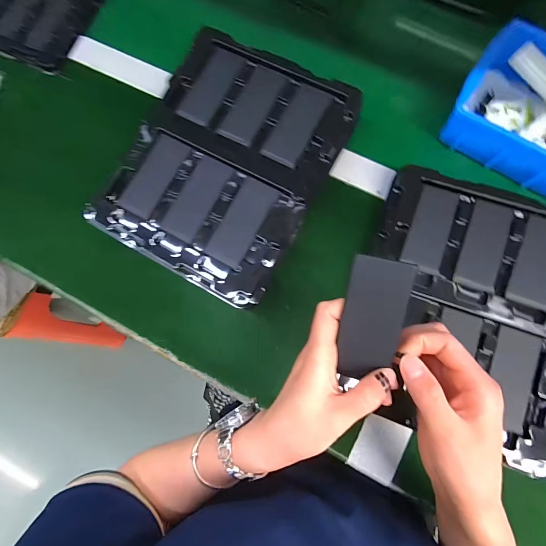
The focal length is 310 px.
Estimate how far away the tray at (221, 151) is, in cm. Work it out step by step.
Opposite edges: (283, 58), (166, 268)
Actual size ≈ 27.4 cm
Apparent size = √((283 − 166)² + (268 − 58)²) = 240 px
Distance = focal length × actual size / apparent size = 310 × 27.4 / 240 = 35.4 cm
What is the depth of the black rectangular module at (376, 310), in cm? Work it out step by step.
Opposite edges: (385, 259), (358, 379)
Actual size ≈ 9.2 cm
Apparent size = √((385 − 358)² + (379 − 259)²) = 123 px
Distance = focal length × actual size / apparent size = 310 × 9.2 / 123 = 23.2 cm
